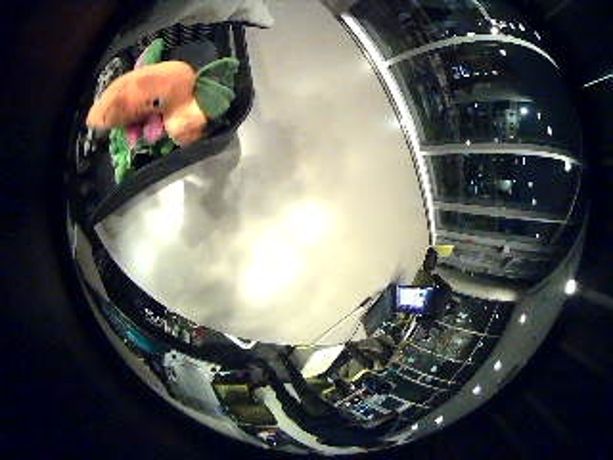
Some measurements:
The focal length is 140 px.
dist the spot at pixel (301,152) to the spot at pixel (223,169)?
Options: 13.3 inches | 6.5 inches | 55.3 inches | 27.1 inches
Answer: 6.5 inches
dist the spot at pixel (341,64) to the spot at pixel (227,115)?
Options: 9.1 inches | 15.6 inches
Answer: 15.6 inches
dist the spot at pixel (249,275) to the spot at pixel (359,299)?
Options: 11.1 inches | 6.5 inches | 18.9 inches
Answer: 18.9 inches
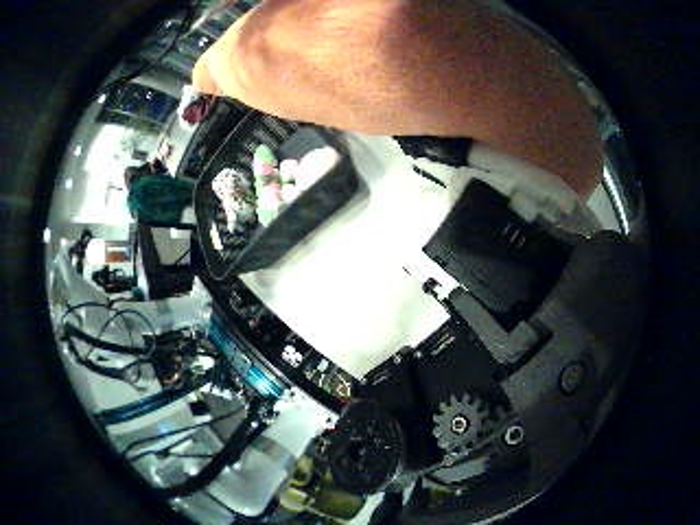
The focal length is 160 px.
dist the spot at pixel (412,307) to the spot at pixel (324,403)?
Options: 20.7 inches | 61.2 inches | 12.0 inches | 35.6 inches
Answer: 12.0 inches
dist the spot at pixel (337,235) to the spot at pixel (261,219)?
Options: 3.1 inches | 6.7 inches
Answer: 6.7 inches
dist the spot at pixel (337,213) to the spot at pixel (257,237)?
Options: 4.3 inches | 6.9 inches
Answer: 6.9 inches
